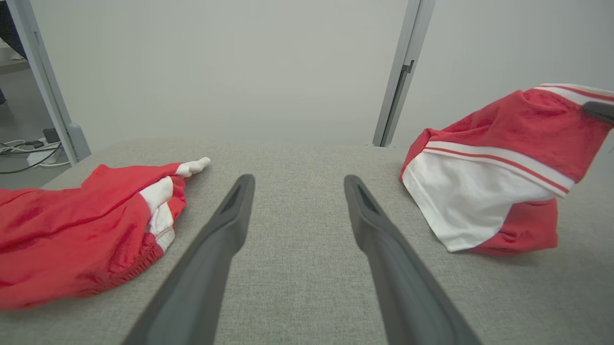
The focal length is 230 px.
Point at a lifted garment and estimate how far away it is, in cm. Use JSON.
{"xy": [494, 167], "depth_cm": 22.3}
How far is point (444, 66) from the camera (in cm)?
64.7
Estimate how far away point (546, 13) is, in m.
0.572
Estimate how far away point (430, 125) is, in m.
0.737
